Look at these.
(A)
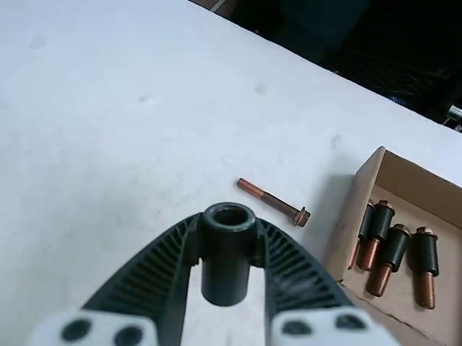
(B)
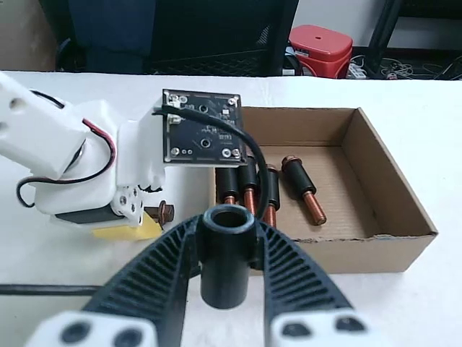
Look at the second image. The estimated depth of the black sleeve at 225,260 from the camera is 4.7 inches.
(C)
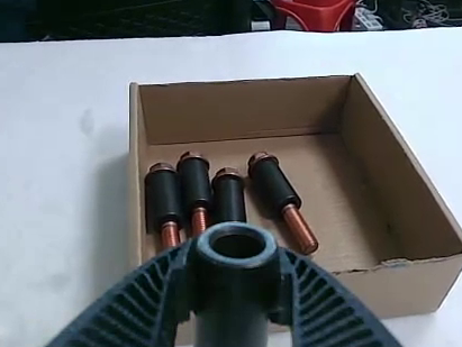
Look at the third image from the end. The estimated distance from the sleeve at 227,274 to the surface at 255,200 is 7.4 inches.
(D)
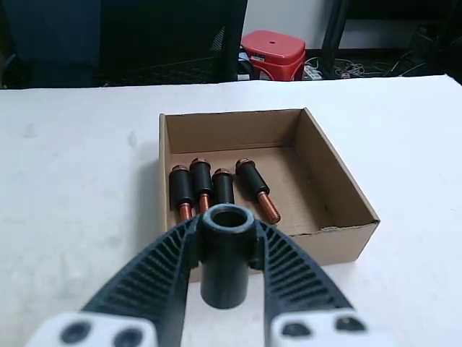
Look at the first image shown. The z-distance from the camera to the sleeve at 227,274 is 5.0 inches.
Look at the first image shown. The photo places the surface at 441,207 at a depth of 13.1 inches.
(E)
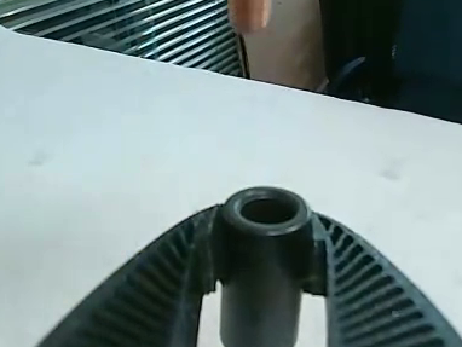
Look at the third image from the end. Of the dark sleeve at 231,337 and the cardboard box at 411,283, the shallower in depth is the dark sleeve.
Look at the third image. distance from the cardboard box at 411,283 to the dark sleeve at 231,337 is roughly 5.3 inches
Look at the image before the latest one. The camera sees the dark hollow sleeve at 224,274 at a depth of 4.9 inches.
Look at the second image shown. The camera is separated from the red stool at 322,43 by 52.6 inches.
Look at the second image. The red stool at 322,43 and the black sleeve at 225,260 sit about 54.6 inches from each other.
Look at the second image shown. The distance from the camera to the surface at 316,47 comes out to 51.4 inches.
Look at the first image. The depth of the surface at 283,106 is 15.5 inches.
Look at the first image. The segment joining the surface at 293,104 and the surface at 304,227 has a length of 6.5 inches.
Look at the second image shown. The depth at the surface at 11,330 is 8.1 inches.
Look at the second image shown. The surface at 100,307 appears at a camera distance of 3.2 inches.
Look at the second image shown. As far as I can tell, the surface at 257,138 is 13.2 inches from the camera.
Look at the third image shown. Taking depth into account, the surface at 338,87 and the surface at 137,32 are 17.3 inches apart.
